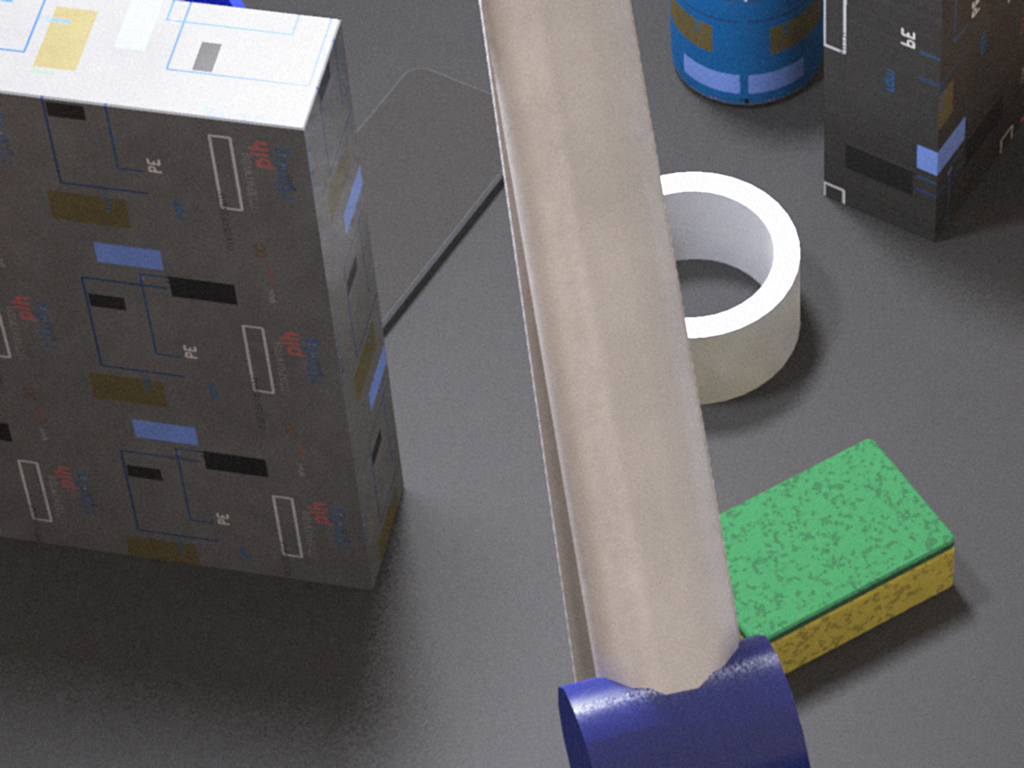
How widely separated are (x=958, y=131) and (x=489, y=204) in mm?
228

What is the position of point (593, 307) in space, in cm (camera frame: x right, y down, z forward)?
(2.5, -2.3, 119.8)

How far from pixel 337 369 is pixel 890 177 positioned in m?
0.34

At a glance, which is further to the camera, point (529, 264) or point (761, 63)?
point (761, 63)

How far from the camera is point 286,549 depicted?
5.723 ft

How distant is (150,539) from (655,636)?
607 millimetres

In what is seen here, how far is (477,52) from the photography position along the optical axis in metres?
1.96

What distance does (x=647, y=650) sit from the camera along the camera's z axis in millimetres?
1190

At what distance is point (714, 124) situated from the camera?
1.92 m

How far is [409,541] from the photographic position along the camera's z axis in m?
1.77

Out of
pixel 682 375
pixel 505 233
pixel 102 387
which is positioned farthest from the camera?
pixel 505 233

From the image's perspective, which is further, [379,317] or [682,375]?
[379,317]

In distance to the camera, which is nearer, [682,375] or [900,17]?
[682,375]

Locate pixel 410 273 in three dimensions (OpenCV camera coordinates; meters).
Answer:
(-0.047, -0.052, 1.858)

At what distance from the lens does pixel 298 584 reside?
69.28 inches

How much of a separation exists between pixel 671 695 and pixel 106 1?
0.50 meters

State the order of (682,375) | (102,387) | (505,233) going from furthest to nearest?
1. (505,233)
2. (102,387)
3. (682,375)

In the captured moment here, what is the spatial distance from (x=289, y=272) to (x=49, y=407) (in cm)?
16.3

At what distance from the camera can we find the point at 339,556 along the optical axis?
174.0 centimetres

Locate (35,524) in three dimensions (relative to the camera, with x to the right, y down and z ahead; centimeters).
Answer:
(-21.2, 6.2, 177.2)

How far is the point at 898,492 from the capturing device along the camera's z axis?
172.8cm

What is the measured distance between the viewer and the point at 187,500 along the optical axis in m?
1.73
